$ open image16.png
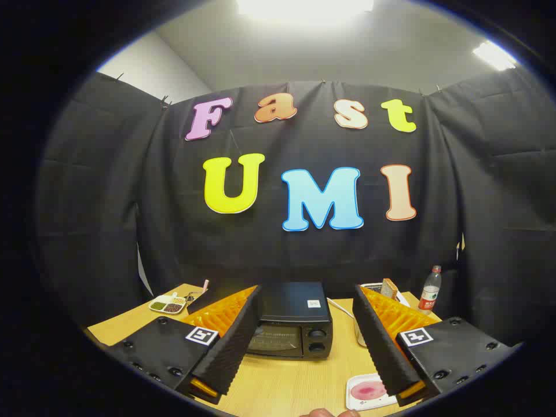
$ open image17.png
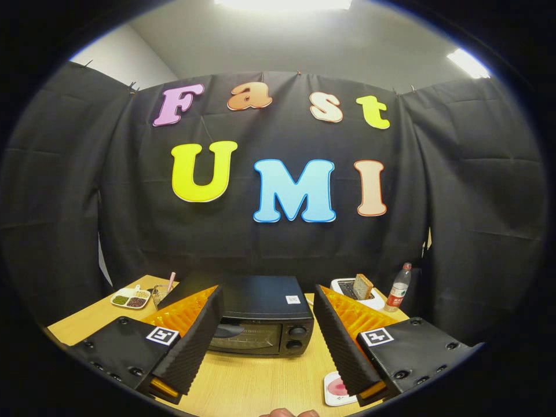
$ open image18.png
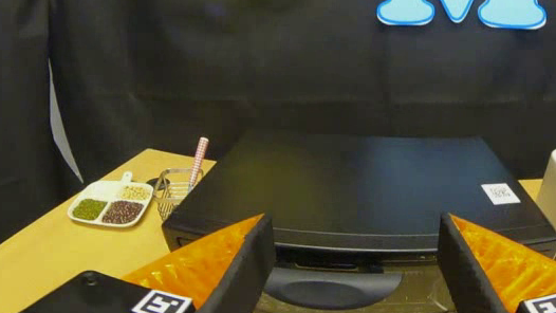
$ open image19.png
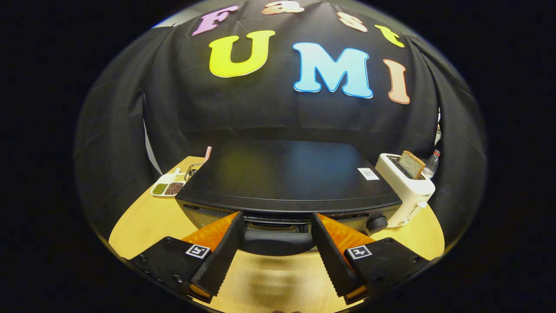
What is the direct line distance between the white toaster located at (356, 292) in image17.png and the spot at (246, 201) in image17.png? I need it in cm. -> 57.5cm
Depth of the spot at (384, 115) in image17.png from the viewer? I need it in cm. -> 82.2cm
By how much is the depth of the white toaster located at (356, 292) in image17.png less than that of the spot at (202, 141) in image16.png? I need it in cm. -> 47.7cm
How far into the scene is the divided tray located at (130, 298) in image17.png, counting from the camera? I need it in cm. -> 42.9cm
